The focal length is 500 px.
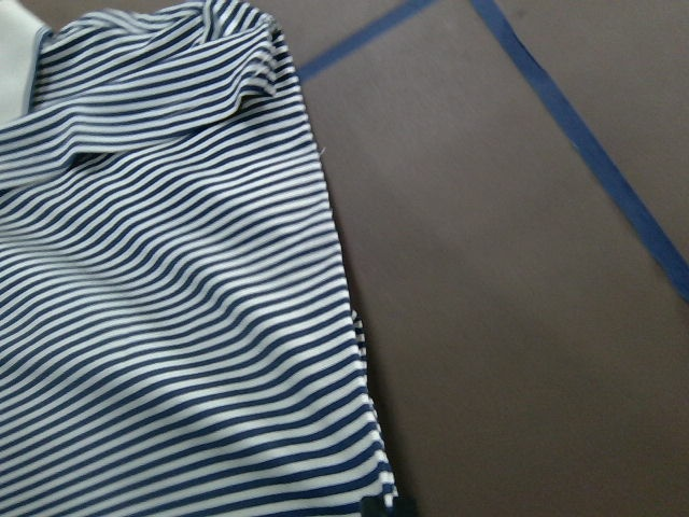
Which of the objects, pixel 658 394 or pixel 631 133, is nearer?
pixel 658 394

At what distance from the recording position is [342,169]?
25.6 centimetres

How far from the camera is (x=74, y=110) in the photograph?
0.989 ft

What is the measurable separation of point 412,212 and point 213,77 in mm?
141

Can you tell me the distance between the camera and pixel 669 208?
21.5 centimetres

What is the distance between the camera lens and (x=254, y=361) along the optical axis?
24.6 centimetres

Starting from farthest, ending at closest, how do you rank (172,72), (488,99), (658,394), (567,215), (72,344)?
(172,72) > (72,344) > (488,99) > (567,215) > (658,394)

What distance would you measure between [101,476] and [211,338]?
0.089 meters

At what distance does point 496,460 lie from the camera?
0.213 meters

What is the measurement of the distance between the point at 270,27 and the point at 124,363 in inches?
7.87

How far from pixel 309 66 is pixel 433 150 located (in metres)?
0.086

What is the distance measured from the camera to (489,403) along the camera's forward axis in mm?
218

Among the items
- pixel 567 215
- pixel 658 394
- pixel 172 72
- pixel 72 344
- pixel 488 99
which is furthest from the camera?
pixel 172 72

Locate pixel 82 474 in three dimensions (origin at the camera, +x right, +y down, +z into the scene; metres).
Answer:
(-0.135, 0.112, 0.255)

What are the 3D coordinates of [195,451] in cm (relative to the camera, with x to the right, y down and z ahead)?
(-7.3, 9.5, 24.2)

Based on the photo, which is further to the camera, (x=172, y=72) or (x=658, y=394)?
(x=172, y=72)

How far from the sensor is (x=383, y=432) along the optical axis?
8.90 inches

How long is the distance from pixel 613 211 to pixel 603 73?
6.7 centimetres

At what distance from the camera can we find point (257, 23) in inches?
11.17

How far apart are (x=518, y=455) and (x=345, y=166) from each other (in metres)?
0.157

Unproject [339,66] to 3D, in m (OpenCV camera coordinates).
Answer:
(-0.003, -0.103, 0.268)

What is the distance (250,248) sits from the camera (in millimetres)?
260

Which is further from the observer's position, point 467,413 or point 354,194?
point 354,194
